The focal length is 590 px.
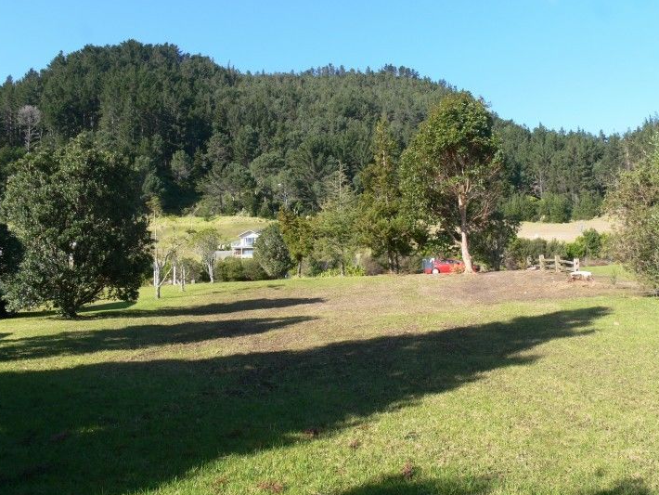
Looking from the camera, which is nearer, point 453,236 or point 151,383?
point 151,383

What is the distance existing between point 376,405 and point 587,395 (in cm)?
320

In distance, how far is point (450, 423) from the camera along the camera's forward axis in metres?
7.42

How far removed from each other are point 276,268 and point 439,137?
22.5 meters

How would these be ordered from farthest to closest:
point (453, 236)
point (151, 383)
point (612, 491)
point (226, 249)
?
point (226, 249)
point (453, 236)
point (151, 383)
point (612, 491)

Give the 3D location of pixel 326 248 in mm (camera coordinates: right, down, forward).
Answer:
(-263, 76, 49925)

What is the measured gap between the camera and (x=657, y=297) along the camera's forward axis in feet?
74.3

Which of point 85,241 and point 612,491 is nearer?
point 612,491

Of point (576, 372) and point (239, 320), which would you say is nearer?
point (576, 372)

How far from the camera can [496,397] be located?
8784 millimetres

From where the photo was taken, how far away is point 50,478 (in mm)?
5506

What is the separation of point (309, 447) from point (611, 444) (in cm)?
333

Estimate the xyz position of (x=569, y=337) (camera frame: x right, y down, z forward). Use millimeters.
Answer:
(6036, 2263, 14628)

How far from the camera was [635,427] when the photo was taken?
7.01m

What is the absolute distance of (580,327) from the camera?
1630 cm

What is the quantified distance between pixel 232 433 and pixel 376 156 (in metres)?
43.3

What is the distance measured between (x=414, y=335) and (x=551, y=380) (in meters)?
6.63

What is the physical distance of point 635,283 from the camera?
94.7 feet

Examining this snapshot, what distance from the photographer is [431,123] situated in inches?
1620

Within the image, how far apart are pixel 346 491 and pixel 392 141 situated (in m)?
46.9

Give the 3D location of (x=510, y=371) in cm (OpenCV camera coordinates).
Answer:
(340, 231, 1091)

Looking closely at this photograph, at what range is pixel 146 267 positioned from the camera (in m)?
26.0

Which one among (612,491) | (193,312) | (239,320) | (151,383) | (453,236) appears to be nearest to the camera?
(612,491)
